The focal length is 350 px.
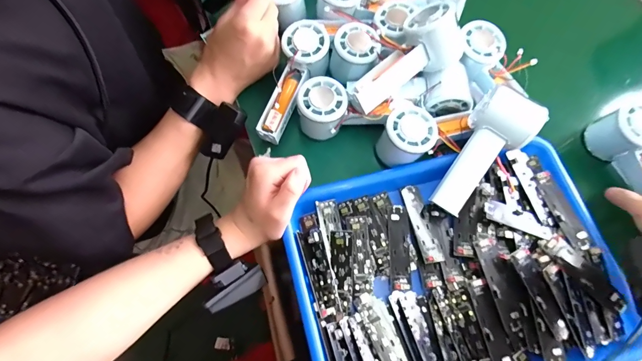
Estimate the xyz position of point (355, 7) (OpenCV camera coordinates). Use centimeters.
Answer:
(4.6, -23.2, 46.8)

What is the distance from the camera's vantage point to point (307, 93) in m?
0.404

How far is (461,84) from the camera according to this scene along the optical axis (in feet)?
1.395

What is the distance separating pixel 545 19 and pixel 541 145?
3.419ft

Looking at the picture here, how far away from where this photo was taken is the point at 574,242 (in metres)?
0.379

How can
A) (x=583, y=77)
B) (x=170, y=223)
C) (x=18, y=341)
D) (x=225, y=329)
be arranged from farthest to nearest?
(x=583, y=77)
(x=225, y=329)
(x=170, y=223)
(x=18, y=341)

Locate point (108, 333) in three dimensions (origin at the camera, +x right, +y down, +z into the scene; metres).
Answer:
(-0.192, 0.139, 0.316)

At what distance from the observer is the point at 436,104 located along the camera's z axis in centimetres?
42.2

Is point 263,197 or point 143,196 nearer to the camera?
point 263,197

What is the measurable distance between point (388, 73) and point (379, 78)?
0.47 inches

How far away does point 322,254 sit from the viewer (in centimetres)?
38.1

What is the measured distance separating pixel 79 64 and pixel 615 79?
4.567 feet

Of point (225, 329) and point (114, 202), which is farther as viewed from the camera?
point (225, 329)

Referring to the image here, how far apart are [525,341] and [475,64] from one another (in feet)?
1.057

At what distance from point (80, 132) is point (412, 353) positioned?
36.4cm

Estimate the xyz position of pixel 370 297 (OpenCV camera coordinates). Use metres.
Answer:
(0.052, 0.123, 0.369)

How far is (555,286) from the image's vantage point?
1.175 feet

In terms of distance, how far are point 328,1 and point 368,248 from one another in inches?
12.53

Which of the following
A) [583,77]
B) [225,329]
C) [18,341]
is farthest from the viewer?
[583,77]

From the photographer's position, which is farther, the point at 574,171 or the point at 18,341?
the point at 574,171

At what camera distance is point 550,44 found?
3.961 feet

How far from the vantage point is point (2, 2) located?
0.775 ft

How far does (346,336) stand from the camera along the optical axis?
13.86 inches
